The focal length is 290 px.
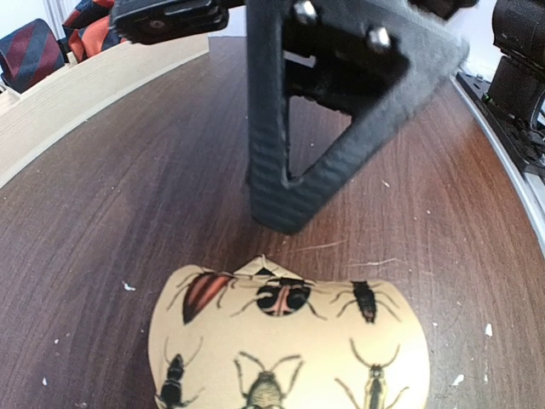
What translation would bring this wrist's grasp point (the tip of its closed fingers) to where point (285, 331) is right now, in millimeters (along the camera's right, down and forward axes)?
(0, -30, -41)

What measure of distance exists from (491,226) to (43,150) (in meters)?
0.361

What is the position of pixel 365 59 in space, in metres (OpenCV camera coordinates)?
(0.025, -0.045, 0.074)

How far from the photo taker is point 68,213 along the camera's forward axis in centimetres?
15.1

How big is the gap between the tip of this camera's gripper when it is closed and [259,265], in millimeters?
50

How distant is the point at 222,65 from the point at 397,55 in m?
0.278

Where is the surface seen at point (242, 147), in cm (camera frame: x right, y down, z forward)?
(-2.6, -4.5, 19.2)

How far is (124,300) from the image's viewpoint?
4.68 inches

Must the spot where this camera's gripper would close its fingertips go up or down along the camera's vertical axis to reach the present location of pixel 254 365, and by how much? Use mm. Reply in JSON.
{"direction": "up", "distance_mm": 25}

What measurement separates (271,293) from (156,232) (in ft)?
0.346

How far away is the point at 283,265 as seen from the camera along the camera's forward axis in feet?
0.442

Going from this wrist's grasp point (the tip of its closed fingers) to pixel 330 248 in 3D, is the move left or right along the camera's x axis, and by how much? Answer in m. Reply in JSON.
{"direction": "right", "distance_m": 0.024}

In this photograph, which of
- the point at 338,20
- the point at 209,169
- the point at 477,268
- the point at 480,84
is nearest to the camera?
the point at 338,20

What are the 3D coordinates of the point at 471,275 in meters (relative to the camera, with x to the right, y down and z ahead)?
(0.104, 0.034, 0.130)

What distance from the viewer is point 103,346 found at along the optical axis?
0.339ft

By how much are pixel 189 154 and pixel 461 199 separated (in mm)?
187

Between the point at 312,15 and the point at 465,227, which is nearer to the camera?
the point at 312,15

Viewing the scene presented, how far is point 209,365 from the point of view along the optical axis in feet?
0.158

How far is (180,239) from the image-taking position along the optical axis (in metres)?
0.142

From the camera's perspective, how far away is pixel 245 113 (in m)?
0.222

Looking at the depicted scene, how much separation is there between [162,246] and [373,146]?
11.4cm

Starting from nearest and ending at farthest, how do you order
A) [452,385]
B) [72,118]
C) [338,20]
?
[338,20] → [452,385] → [72,118]

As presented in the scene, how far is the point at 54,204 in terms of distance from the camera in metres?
0.156

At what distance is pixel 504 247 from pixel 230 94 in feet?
0.819

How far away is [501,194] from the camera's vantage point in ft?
0.564

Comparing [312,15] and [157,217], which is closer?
[312,15]
